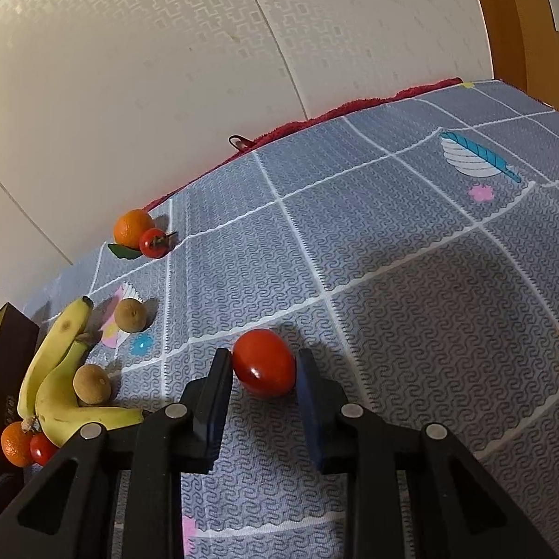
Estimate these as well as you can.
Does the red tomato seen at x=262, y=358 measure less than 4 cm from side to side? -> yes
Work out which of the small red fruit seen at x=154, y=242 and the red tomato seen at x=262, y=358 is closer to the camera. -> red tomato
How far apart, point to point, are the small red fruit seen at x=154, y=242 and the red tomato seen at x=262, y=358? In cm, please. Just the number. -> 16.0
